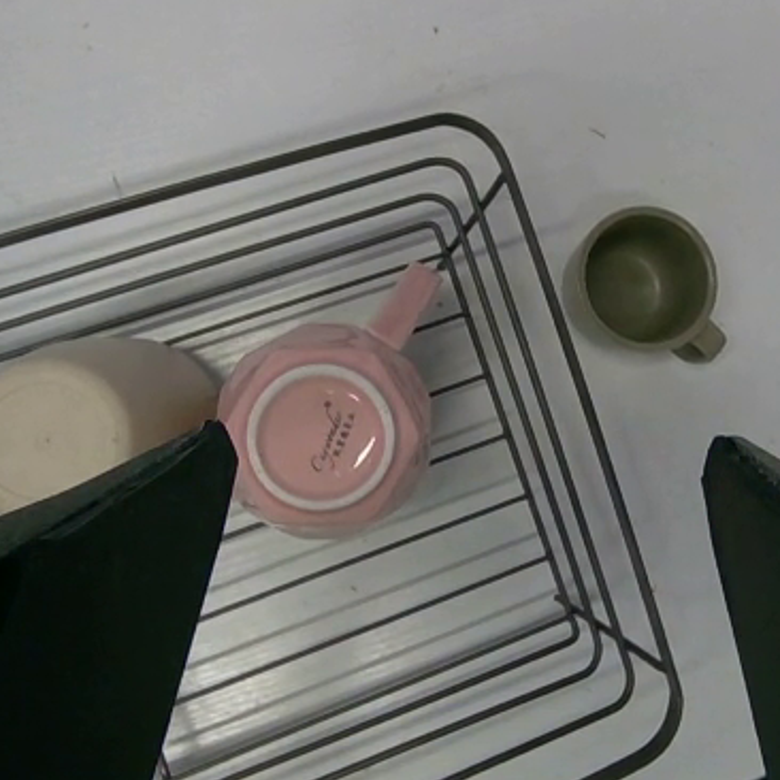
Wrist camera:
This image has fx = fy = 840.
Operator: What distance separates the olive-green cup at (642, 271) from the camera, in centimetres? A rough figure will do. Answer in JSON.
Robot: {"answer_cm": 42}
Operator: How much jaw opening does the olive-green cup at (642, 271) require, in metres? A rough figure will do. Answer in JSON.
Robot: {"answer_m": 0.07}
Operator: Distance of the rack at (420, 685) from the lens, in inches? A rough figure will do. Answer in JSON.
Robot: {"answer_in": 16}
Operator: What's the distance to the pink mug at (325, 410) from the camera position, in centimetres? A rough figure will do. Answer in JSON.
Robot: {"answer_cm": 27}
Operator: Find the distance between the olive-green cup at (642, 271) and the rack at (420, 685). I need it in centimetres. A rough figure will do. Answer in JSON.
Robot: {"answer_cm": 23}
